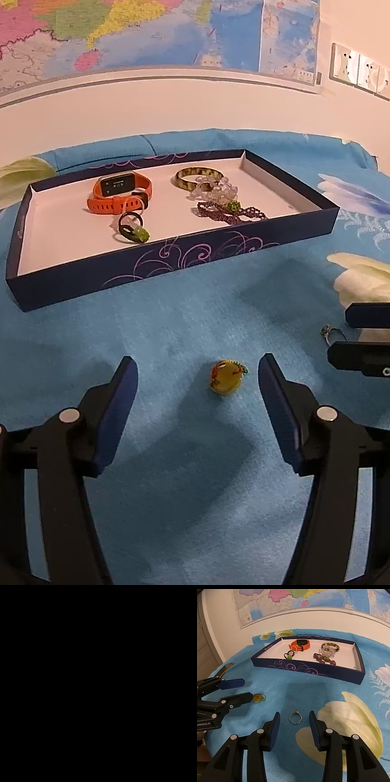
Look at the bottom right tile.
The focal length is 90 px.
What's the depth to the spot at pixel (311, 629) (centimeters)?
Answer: Roughly 35.0 centimeters from the viewpoint.
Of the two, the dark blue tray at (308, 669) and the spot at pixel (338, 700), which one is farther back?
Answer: The dark blue tray at (308, 669), by depth.
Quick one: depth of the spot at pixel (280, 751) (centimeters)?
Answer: Depth: 9.5 centimeters.
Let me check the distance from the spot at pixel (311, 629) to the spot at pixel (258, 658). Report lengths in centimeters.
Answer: 27.5 centimeters or so.
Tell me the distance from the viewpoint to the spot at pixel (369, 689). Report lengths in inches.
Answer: It's 5.3 inches away.
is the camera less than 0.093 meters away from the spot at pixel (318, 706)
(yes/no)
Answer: no
